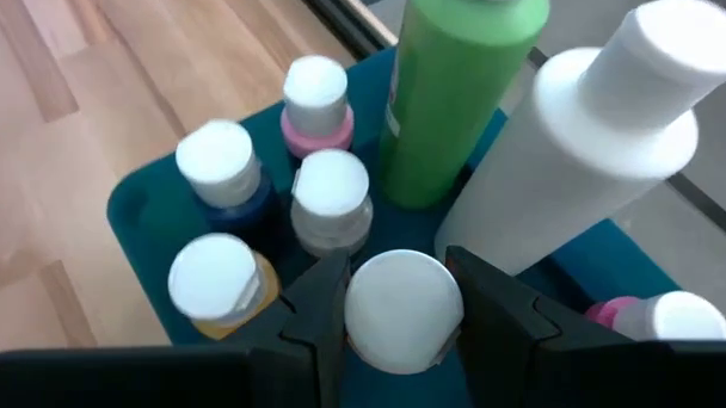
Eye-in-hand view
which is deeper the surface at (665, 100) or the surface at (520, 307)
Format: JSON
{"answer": "surface at (665, 100)"}
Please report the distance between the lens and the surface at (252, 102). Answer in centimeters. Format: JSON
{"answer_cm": 27.4}
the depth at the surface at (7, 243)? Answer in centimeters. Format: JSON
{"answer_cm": 22.1}
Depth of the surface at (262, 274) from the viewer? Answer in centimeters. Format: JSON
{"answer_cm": 13.4}
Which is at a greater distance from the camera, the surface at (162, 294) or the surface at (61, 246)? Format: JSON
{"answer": "surface at (61, 246)"}
